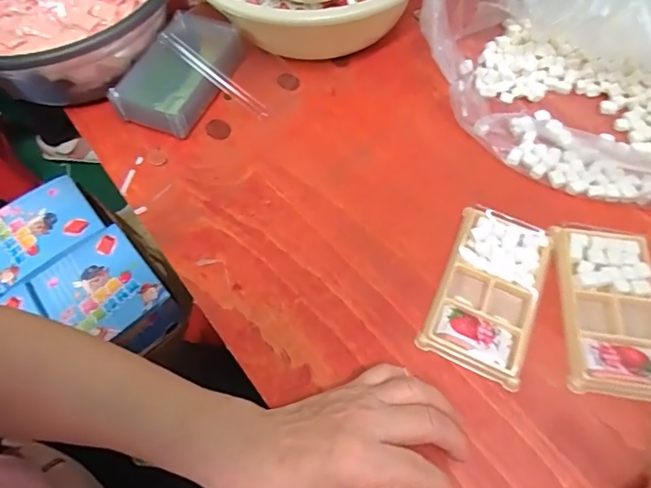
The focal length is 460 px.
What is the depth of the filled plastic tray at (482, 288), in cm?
38.8
